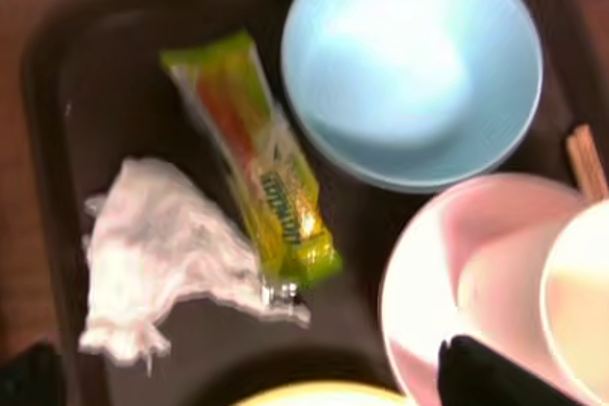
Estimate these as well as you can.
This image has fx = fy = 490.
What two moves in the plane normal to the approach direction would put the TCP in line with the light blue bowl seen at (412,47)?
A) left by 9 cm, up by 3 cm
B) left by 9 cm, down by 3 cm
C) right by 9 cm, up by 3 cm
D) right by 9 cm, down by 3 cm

C

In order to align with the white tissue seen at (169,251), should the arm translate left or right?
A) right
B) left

B

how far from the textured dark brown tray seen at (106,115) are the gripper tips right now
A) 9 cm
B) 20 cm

B

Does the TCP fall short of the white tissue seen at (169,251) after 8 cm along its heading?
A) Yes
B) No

A

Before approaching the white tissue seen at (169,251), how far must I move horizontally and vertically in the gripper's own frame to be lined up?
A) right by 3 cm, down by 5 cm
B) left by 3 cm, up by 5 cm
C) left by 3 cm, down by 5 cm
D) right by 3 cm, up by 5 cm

C

